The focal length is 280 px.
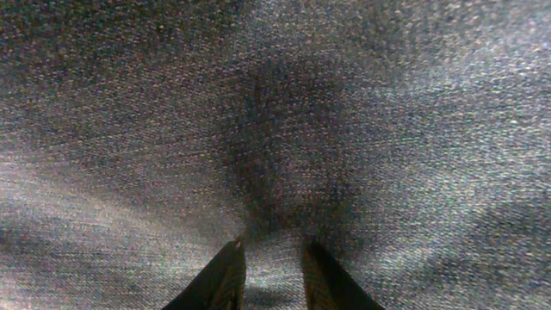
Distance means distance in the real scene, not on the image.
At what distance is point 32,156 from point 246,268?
10.1 centimetres

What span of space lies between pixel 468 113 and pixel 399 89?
0.062ft

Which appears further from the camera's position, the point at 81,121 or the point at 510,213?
the point at 81,121

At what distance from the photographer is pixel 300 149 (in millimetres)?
87

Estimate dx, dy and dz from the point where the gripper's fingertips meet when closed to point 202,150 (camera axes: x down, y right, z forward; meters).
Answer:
(-0.036, -0.024, 0.001)

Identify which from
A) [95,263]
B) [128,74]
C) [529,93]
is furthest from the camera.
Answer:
[95,263]

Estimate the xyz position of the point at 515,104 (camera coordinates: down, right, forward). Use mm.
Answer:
(-13, 62, 71)

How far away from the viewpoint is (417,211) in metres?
0.082

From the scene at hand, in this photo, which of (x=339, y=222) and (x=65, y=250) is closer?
(x=339, y=222)

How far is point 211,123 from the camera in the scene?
9.2 cm

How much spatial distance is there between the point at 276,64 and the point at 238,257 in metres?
0.060

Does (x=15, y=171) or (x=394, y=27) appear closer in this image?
(x=394, y=27)

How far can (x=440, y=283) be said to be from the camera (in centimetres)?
8.6

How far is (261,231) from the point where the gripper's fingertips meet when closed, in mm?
9

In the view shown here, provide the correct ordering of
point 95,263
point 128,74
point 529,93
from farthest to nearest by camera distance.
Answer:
point 95,263 > point 128,74 > point 529,93

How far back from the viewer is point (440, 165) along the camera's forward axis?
0.077 metres

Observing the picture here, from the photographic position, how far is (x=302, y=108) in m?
0.084

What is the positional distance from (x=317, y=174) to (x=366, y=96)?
27 millimetres

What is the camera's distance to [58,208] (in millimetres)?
119

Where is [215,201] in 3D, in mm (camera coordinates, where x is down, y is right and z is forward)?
(17, -20, 98)

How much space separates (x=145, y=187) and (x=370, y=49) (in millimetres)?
90

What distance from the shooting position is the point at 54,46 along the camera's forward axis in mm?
101

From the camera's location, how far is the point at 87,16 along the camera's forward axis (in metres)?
0.095

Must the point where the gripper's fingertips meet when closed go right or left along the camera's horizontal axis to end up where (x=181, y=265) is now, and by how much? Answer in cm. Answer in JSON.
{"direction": "left", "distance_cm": 3.6}

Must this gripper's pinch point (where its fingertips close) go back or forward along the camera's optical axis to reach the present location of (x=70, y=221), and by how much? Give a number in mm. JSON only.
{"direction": "forward", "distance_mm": 24}

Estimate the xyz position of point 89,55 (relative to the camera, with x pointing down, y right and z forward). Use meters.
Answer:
(-0.035, -0.065, 0.098)

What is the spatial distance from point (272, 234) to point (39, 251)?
0.372 feet
